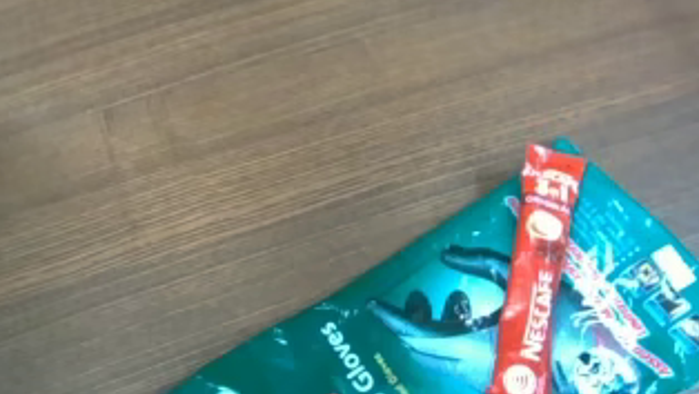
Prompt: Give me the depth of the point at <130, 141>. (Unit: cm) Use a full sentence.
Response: Relative to the camera, the point at <130, 141> sits at a depth of 41.0 centimetres.

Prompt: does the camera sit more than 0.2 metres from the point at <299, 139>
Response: Yep.

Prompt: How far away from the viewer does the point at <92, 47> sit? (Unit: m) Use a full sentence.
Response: From where the picture was taken, the point at <92, 47> is about 0.435 metres away.

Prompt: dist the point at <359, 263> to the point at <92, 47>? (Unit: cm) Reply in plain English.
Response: Straight-line distance, the point at <359, 263> to the point at <92, 47>: 21.4 centimetres.

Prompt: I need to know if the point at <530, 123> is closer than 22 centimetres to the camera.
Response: Nope.

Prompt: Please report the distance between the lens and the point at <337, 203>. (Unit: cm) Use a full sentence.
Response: The range from the camera to the point at <337, 203> is 41.3 centimetres.

